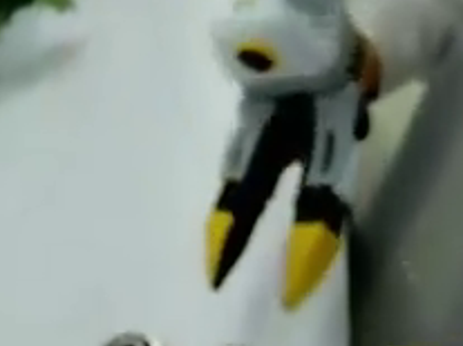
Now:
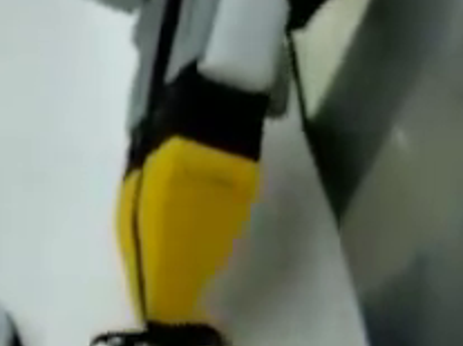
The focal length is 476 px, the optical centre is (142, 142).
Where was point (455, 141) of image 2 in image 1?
[423, 258]
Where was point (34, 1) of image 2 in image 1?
[160, 88]
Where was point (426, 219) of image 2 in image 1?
[402, 303]
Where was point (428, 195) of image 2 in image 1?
[405, 288]
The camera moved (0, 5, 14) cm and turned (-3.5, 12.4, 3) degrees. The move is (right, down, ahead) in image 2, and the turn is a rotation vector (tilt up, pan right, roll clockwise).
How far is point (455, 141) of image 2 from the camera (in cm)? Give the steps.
In image 1: (423, 258)
Lens distortion: too large to triangulate
Depth by eye ≈ 16.0 cm
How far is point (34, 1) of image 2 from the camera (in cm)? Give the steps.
In image 1: (160, 88)
Lens distortion: too large to triangulate
Depth by eye ≈ 54.8 cm
